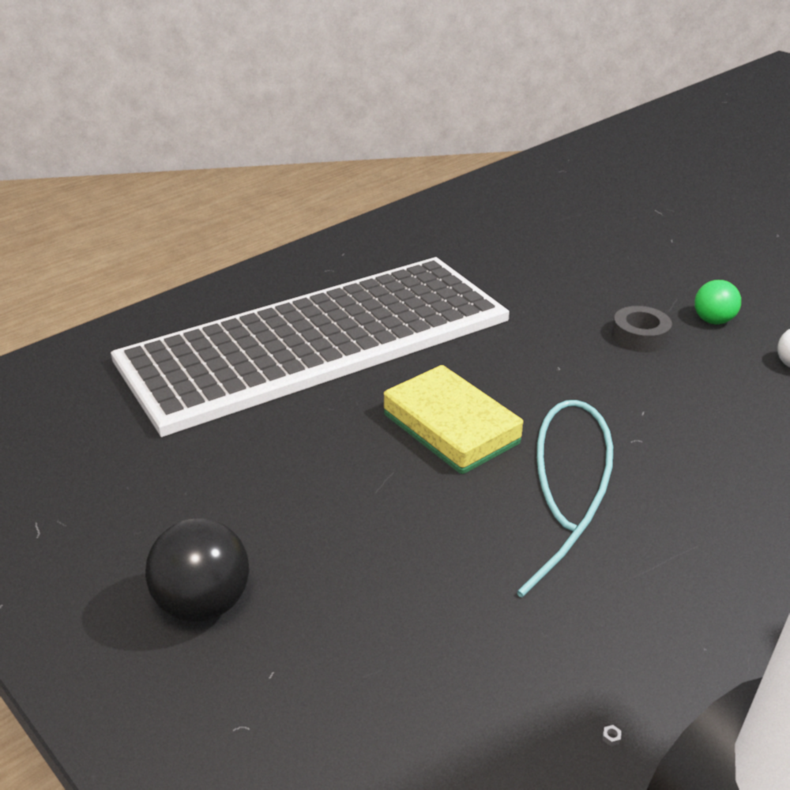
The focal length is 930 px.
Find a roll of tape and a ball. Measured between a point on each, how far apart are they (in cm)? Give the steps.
Roll of tape: pixel (634, 332), depth ≈ 87.6 cm
Ball: pixel (717, 302), depth ≈ 89.7 cm
Offset across the image ≈ 9.0 cm
Depth offset = 89.7 − 87.6 = 2.1 cm
Distance = √(offset across the image² + depth offset²) = √(9.0² + 2.1²) = 9.2 cm
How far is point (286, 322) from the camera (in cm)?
89.3
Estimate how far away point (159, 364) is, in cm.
83.6
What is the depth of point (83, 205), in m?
3.147
